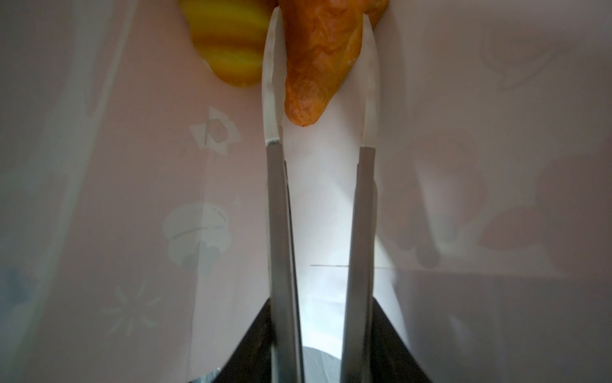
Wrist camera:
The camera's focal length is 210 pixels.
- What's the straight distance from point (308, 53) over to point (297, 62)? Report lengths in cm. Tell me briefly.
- distance from point (308, 53) to point (297, 62) is roughly 0.9 cm
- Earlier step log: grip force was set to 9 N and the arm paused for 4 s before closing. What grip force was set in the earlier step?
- 9 N
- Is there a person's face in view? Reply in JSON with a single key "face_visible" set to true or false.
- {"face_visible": false}
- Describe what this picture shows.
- A gripper with two pale fingers is at an orange, tapered object, with something yellow beside it, against a pale pinkish surface with faint printed shapes.
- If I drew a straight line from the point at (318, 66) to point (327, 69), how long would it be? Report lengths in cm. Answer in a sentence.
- The Euclidean distance from the point at (318, 66) to point (327, 69) measures 0.6 cm.
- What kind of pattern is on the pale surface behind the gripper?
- It has faint printed shapes that look like flowers and leaves.
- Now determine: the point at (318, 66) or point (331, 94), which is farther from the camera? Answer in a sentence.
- Checking the point at (318, 66) against point (331, 94), the farther from the camera turns out to be point (331, 94).
